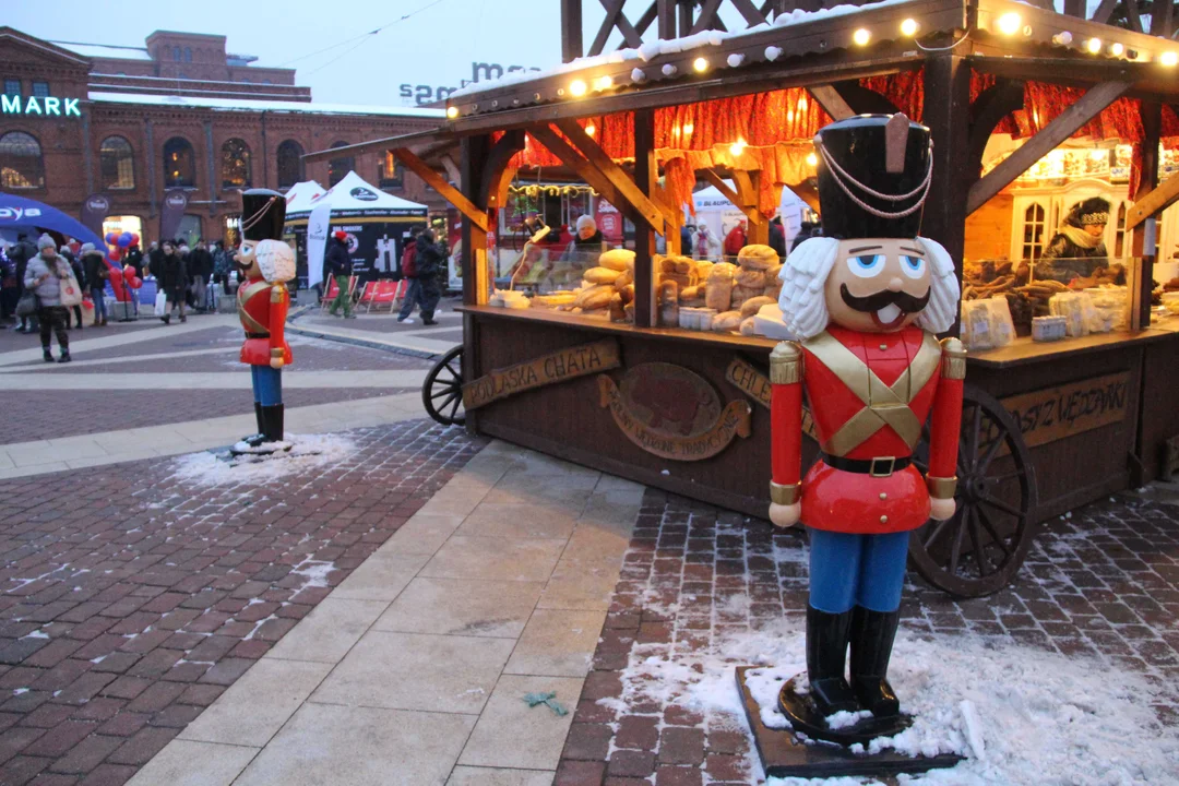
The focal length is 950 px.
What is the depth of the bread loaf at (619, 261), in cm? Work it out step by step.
Endpoints: (598, 260), (634, 260)
Physical size ~ 31.4 cm
Apparent size = 634 - 598 = 36 px
Distance = focal length * physical size / apparent size = 950 * 31.4 / 36 = 828.6 cm
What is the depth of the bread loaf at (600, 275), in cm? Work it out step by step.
Endpoints: (584, 272), (617, 279)
Physical size ~ 28.9 cm
Apparent size = sqrt((617 - 584)**2 + (279 - 272)**2) = 34 px
Distance = focal length * physical size / apparent size = 950 * 28.9 / 34 = 807.5 cm
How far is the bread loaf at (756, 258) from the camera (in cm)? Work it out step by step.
Endpoints: (737, 257), (779, 257)
Physical size ~ 29.9 cm
Apparent size = 779 - 737 = 42 px
Distance = focal length * physical size / apparent size = 950 * 29.9 / 42 = 676.3 cm
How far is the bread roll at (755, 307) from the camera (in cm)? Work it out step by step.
Endpoints: (741, 314), (774, 298)
Physical size ~ 24.9 cm
Apparent size = sqrt((774 - 741)**2 + (314 - 298)**2) = 37 px
Distance = focal length * physical size / apparent size = 950 * 24.9 / 37 = 639.3 cm
